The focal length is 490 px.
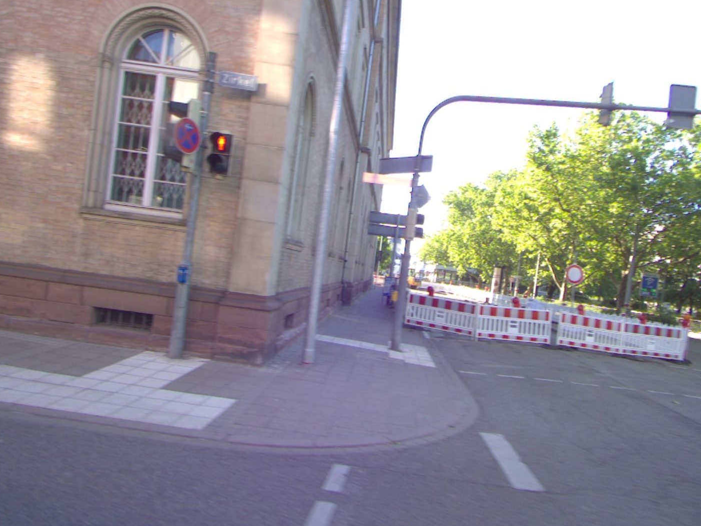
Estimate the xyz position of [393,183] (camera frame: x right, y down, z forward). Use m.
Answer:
(0.94, -1.62, 10.54)

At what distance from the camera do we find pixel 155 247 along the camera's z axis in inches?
280

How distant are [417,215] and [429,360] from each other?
2.84m

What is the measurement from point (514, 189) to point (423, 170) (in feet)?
131

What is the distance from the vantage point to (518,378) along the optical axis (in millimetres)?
8664

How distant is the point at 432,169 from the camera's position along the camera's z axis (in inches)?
409

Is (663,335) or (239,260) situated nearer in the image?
(239,260)

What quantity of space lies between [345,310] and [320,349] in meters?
8.04

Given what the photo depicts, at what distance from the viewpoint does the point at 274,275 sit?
720cm

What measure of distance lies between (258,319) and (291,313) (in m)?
2.00

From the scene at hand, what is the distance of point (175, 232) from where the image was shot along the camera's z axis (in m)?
7.11

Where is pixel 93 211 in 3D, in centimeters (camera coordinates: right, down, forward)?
(-353, -67, 710)

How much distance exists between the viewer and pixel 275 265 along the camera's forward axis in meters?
7.23

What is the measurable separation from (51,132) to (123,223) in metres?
1.57

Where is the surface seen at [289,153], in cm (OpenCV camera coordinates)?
(-87, -151, 723)

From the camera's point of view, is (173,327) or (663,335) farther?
(663,335)

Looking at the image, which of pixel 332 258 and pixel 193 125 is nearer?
pixel 193 125

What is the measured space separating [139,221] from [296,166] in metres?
3.02

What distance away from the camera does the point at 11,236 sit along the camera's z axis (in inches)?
286

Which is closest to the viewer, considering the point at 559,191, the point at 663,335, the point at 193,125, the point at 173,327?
the point at 193,125

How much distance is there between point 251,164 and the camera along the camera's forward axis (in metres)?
6.95

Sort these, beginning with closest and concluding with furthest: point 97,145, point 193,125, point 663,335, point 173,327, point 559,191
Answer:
1. point 193,125
2. point 173,327
3. point 97,145
4. point 663,335
5. point 559,191

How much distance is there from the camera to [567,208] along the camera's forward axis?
112ft
